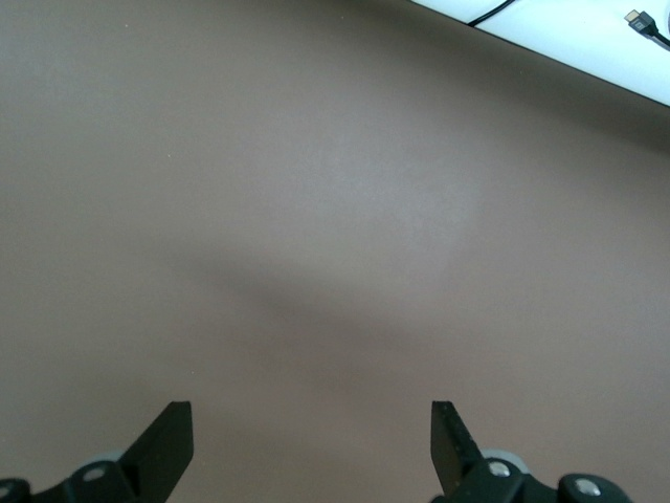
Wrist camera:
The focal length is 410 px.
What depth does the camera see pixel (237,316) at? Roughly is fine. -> That's 53 cm.
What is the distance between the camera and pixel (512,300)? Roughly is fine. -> Close to 52 cm.
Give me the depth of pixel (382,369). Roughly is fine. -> About 53 cm from the camera.
